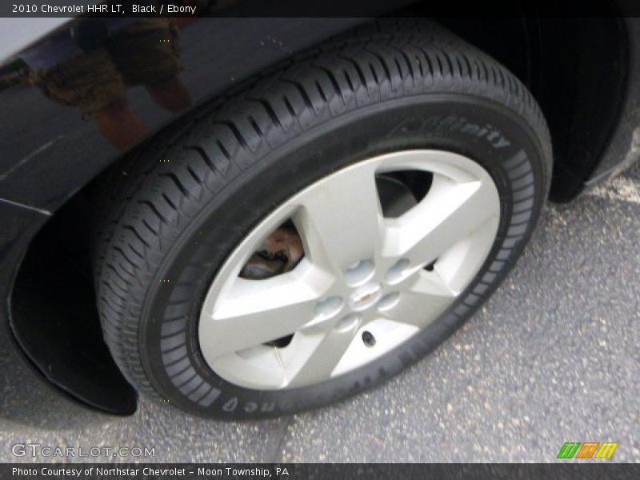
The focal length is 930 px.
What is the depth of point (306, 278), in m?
1.197
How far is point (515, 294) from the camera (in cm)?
153.2
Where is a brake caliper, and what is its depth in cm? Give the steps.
Pixel: (275, 255)
Opposite edges: (243, 278), (299, 236)
Size in the image = √((299 − 243)² + (278 − 236)²) = 70 px
Real size ≈ 9.3 cm
Distance = focal length × real size ÷ size in the image = 930 × 9.3 ÷ 70 = 123.6 cm
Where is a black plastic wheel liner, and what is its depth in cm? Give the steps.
Pixel: (66, 326)
Opposite edges: (30, 246), (104, 411)
Size in the image = √((104 − 30)² + (411 − 246)²) = 181 px
Real size ≈ 23.7 cm
Distance = focal length × real size ÷ size in the image = 930 × 23.7 ÷ 181 = 121.8 cm
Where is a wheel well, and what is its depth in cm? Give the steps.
Pixel: (520, 45)
Opposite edges: (16, 333), (626, 50)
Size in the image = √((626 − 16)² + (333 − 50)²) = 672 px
Real size ≈ 91.6 cm
Distance = focal length × real size ÷ size in the image = 930 × 91.6 ÷ 672 = 126.8 cm
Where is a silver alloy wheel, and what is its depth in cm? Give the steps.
Pixel: (350, 272)
Opposite edges: (208, 363), (494, 183)
Size in the image = √((494 − 208)² + (363 − 183)²) = 338 px
Real size ≈ 44.8 cm
Distance = focal length × real size ÷ size in the image = 930 × 44.8 ÷ 338 = 123.3 cm
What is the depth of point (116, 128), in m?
0.955
